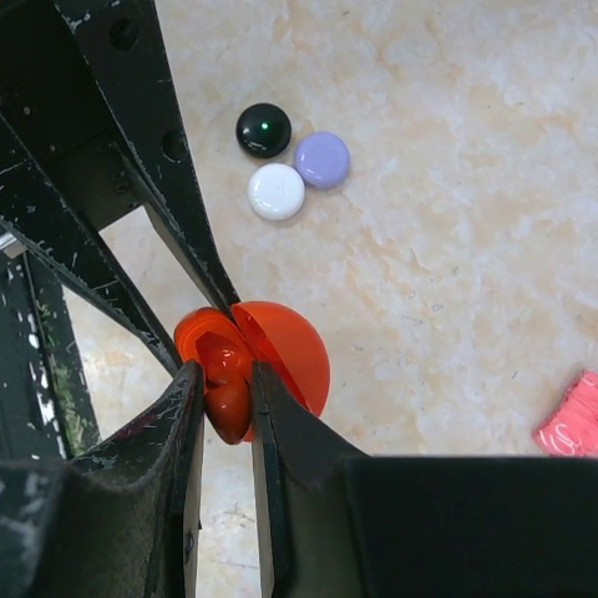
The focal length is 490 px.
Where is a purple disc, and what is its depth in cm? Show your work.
Position in the image: (322, 152)
Edges: (322, 132), (322, 188)
Apparent span = 188 - 132 = 56 px
Physical span ~ 4.9 cm
Depth = focal length * physical span / apparent span = 490 * 4.9 / 56 = 42.9 cm
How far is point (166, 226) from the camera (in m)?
0.16
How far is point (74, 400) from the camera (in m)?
0.41
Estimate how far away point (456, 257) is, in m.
0.44
